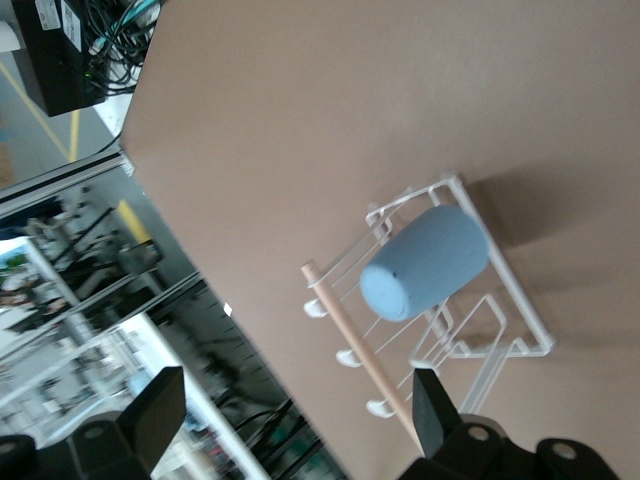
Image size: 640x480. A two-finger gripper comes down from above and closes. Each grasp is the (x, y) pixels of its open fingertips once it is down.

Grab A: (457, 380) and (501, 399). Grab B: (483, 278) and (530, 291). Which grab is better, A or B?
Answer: A

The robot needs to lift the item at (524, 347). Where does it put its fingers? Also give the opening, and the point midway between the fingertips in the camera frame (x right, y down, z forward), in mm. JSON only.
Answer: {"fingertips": [[454, 372], [507, 401]], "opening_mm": 61, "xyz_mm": [176, 159, 433]}

